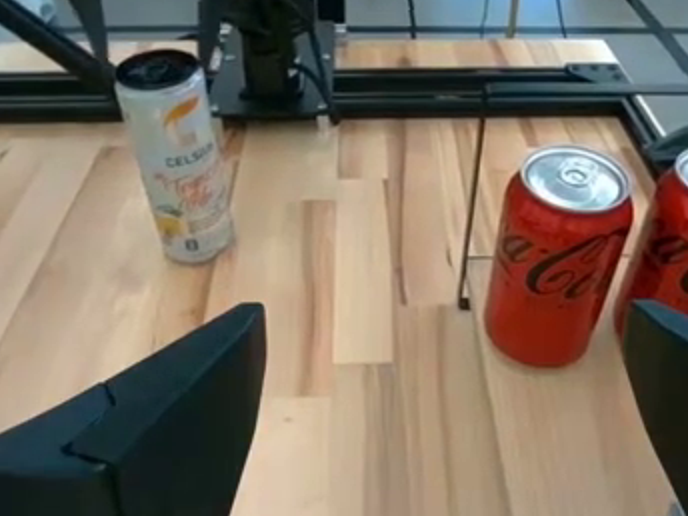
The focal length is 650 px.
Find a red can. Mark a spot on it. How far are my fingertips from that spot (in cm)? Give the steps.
Where the fingertips would meet: at (453, 323), depth ≈ 10.9 cm
Red can: at (567, 201), depth ≈ 31.0 cm
Forward = object depth − fingertip depth = 31.0 − 10.9 = 20.1 cm
Right of the fingertips ≈ 7.4 cm
Down from the fingertips ≈ -2.4 cm
Straight-line distance = √(forward² + right² + down²) = √(20.1² + 7.4² + (-2.4)²) = 21.6 cm
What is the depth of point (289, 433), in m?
0.397
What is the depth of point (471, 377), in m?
0.433
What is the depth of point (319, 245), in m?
0.528
